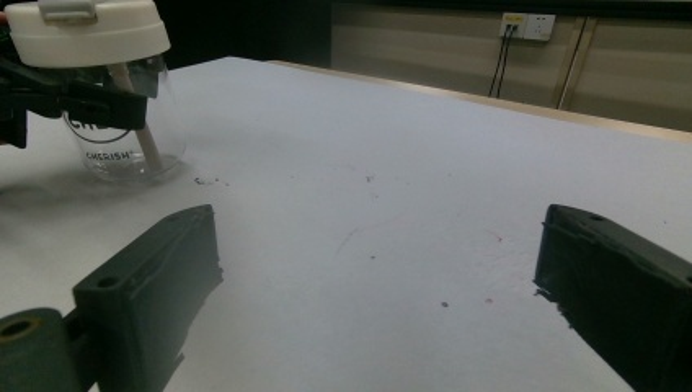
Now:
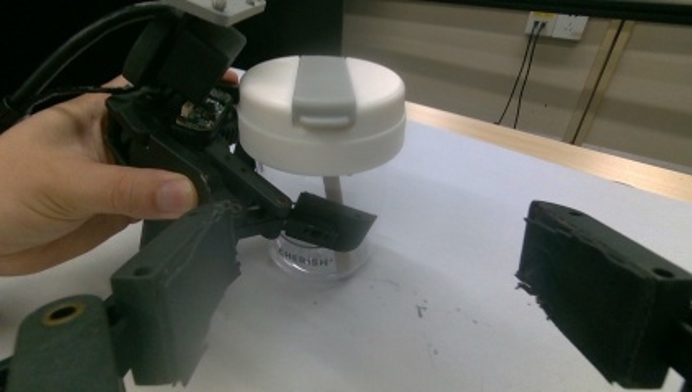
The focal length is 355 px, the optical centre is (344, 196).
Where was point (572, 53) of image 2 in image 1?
[542, 52]
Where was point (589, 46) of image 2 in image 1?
[558, 46]
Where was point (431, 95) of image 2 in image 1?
hidden
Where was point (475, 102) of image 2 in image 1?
hidden
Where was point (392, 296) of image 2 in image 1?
[349, 174]
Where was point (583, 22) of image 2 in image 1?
[550, 23]
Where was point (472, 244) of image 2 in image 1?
[414, 148]
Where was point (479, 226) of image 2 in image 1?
[422, 140]
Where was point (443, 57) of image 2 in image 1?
[426, 62]
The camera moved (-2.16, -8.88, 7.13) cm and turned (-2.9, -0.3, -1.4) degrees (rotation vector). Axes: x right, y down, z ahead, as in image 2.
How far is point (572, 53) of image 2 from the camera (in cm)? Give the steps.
In image 1: (542, 52)
Lens distortion: small
Corrected for the turn = (542, 52) rotated by (2.9, 0.3, 1.4) degrees = (553, 35)
Shift in x = 553 - 572 = -19 px
Pixels from centre = 553 - 344 = 209 px
Depth = (focal length * move right - pixels from centre * move ahead) / shift = (355 * (-2.16) - 209 * 7.13) / (-19) = (-766.8 - 1490.17) / (-19) = -2256.97 / (-19) = 118.8 cm
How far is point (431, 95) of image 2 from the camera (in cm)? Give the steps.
In image 1: hidden, so can't triangulate
Depth by eye ~ 151.9 cm
